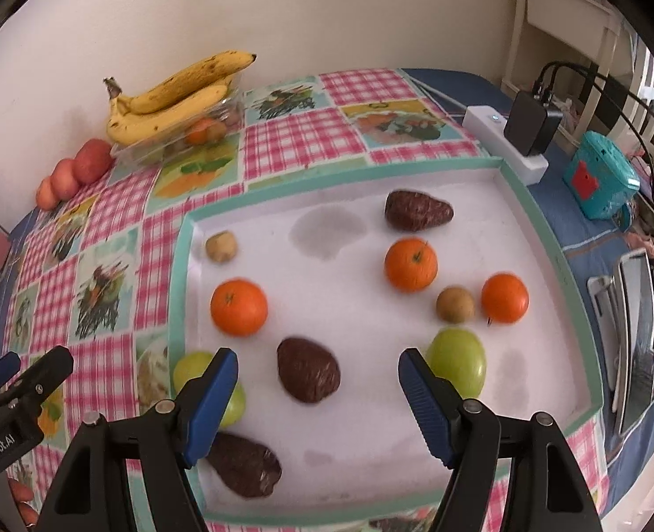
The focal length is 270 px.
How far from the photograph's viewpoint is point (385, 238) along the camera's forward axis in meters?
0.207

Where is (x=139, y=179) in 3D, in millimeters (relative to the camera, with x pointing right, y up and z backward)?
(-255, 124, -295)

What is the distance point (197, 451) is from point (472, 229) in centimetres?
23.3

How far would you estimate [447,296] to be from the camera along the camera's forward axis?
0.162 metres

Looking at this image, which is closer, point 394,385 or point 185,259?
point 394,385

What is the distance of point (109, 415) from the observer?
156 mm

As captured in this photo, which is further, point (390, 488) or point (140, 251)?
point (140, 251)

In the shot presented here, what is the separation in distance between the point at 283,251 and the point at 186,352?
107 mm

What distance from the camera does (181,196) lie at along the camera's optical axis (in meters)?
0.255

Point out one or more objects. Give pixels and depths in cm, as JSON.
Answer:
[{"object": "charger", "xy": [525, 128], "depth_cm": 19.5}, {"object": "brown avocado", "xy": [309, 369], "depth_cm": 14.2}, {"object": "tray", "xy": [181, 287], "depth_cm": 18.3}]

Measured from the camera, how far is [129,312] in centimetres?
20.3

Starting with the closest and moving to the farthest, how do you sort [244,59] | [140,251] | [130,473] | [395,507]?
[395,507], [130,473], [140,251], [244,59]

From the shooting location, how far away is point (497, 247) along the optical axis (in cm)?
19.5

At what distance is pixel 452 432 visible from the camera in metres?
0.061

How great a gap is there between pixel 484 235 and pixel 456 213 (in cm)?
3.1

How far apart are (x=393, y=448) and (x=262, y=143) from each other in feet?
1.028

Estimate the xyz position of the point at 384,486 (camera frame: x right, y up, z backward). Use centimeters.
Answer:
(3.8, -13.8, -12.7)

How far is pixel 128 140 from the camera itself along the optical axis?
24.4 cm
